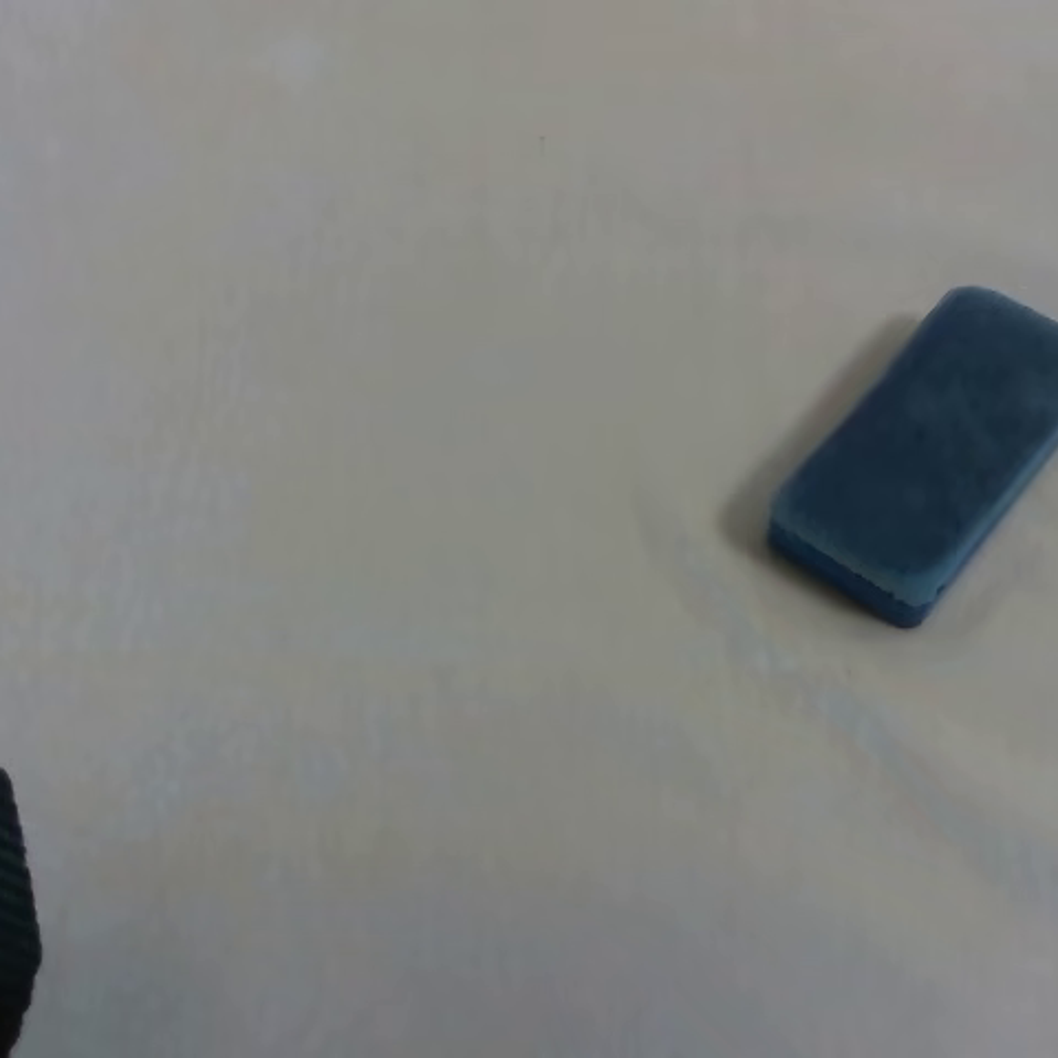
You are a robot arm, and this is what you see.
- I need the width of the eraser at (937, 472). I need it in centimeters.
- About 5.4 centimeters.
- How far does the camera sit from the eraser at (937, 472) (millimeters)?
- About 390 millimeters.
